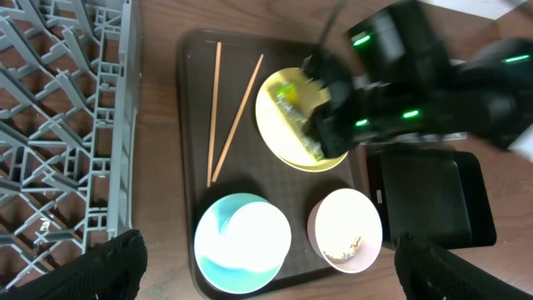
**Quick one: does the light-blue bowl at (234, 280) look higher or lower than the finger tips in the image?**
lower

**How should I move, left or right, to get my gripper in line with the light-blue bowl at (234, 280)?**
left

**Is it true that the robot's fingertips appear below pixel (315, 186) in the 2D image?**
yes

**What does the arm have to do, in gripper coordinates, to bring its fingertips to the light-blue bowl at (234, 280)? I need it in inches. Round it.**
left 2 inches, then down 9 inches, then forward 6 inches

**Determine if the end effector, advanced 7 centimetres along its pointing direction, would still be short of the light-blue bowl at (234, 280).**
yes

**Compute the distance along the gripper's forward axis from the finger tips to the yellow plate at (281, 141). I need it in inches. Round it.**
13 inches

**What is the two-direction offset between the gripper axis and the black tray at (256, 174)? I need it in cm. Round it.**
left 2 centimetres, then down 15 centimetres

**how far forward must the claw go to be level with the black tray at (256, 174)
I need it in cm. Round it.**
29 centimetres

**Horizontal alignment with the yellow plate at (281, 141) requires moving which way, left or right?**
right

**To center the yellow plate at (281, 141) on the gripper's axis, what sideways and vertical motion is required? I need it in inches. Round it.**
right 1 inch, then down 4 inches

